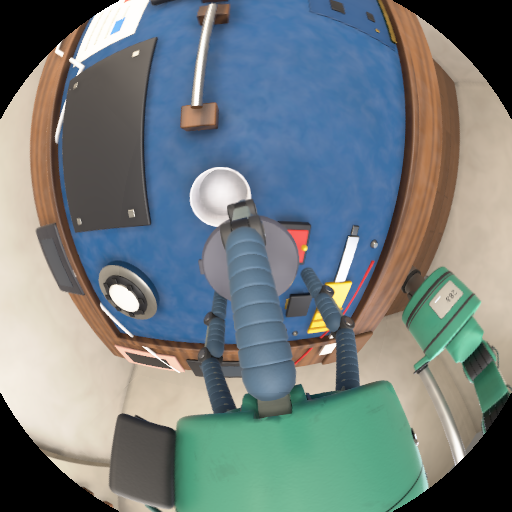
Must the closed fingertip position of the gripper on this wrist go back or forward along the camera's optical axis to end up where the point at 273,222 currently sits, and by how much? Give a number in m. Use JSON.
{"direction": "back", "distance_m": 0.022}

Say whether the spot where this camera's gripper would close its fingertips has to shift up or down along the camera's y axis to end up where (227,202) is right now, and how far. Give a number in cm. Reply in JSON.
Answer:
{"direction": "up", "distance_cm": 10.5}

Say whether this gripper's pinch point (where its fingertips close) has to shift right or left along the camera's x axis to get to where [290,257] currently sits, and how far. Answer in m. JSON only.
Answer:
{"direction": "right", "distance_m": 0.030}

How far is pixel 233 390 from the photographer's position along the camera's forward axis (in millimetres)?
1189

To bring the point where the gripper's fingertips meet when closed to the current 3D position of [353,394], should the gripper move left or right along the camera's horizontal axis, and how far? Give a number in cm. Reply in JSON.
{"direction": "right", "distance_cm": 2.3}

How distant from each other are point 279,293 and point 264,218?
0.263 ft

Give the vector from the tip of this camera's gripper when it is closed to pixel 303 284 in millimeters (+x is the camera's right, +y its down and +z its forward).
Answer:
(114, 60, 239)

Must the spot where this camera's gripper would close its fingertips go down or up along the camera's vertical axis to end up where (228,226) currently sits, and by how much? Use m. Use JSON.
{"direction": "up", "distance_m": 0.022}

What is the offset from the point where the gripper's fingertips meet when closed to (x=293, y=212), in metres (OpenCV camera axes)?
(0.069, -0.093, 0.146)

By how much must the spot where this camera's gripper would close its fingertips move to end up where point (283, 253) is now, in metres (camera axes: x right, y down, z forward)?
(0.023, -0.012, -0.012)

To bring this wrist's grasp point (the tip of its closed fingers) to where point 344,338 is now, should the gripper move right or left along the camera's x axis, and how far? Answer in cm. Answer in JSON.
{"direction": "right", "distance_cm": 6.3}

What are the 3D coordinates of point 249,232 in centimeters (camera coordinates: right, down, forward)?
(-0.2, -0.9, 6.6)

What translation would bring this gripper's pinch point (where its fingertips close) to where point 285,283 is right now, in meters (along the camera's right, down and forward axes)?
(0.028, 0.018, 0.001)

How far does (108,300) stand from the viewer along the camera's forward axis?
367 mm

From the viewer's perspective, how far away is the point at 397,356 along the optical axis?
132.4cm

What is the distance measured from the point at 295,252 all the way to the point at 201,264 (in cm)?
9.3

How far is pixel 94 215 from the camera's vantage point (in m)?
0.264

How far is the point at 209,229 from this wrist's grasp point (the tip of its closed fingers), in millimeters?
185

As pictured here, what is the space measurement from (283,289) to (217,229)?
0.090m

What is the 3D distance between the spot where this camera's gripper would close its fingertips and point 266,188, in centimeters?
17.7
